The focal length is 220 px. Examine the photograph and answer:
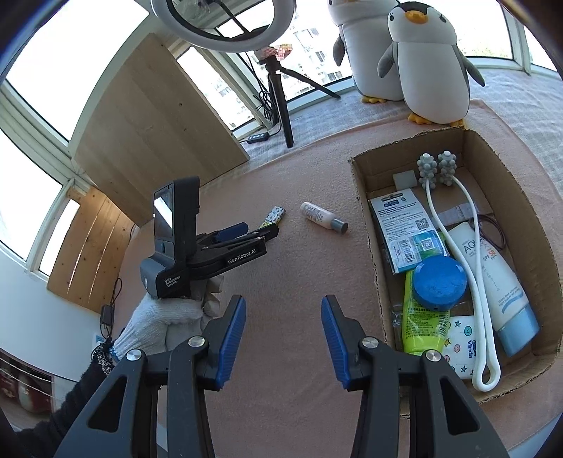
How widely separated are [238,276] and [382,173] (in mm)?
250

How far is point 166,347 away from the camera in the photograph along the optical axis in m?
0.20

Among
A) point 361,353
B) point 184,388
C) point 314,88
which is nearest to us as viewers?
point 184,388

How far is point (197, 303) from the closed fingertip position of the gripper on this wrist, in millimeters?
129

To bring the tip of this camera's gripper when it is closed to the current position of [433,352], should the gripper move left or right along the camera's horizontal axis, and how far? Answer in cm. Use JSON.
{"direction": "right", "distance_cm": 5.9}

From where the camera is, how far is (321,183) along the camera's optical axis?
0.32 meters

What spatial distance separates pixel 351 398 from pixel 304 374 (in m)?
0.06

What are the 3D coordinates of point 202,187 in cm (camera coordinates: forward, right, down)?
(54.7, -21.6, -15.5)

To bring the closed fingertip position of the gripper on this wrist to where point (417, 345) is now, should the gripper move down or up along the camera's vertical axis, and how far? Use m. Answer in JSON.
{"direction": "down", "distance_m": 0.036}

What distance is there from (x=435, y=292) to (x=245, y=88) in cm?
53.5

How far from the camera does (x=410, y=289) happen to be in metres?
0.16

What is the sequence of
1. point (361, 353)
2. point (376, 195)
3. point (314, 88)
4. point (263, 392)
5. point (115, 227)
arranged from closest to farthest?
point (361, 353) → point (263, 392) → point (376, 195) → point (314, 88) → point (115, 227)

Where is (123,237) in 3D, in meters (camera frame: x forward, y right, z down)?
(0.720, -0.656, -0.028)

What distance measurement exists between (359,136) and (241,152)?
0.886 feet

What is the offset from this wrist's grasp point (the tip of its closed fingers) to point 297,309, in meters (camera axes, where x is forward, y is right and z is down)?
(0.121, 0.017, 0.041)

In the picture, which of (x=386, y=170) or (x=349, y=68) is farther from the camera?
(x=349, y=68)

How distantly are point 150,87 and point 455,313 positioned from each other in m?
0.65

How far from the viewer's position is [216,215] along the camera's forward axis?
0.44m

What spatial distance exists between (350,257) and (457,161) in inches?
7.80

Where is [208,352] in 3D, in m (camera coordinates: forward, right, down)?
(0.073, -0.028, 0.041)

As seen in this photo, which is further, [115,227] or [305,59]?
[115,227]

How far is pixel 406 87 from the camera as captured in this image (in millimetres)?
228

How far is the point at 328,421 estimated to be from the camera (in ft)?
0.55

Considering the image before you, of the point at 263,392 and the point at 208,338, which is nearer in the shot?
the point at 208,338

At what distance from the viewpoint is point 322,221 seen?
27.2cm

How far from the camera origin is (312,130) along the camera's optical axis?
1.361 feet

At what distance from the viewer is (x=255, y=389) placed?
0.23 meters
